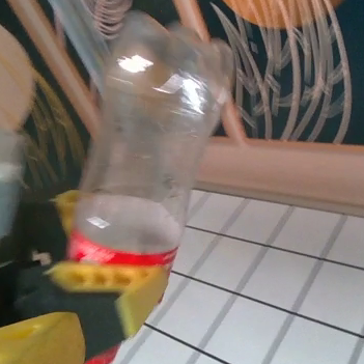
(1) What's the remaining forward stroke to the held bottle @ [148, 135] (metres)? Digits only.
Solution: 0.131
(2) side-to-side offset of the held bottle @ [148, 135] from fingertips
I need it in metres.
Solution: 0.047 to the left
